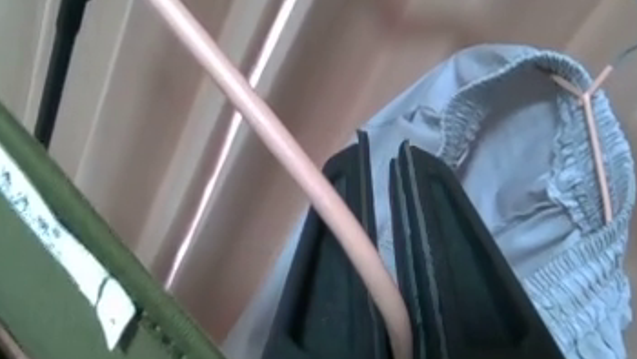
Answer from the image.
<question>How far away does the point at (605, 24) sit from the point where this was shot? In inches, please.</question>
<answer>21.5 in</answer>
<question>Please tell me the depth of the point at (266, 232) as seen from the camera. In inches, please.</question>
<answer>35.4 in</answer>
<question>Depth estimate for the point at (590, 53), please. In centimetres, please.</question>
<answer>56.4 cm</answer>
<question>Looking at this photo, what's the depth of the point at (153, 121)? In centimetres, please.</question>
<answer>94.8 cm</answer>
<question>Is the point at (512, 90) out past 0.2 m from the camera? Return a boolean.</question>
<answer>True</answer>
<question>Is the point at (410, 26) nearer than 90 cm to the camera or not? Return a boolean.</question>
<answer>True</answer>
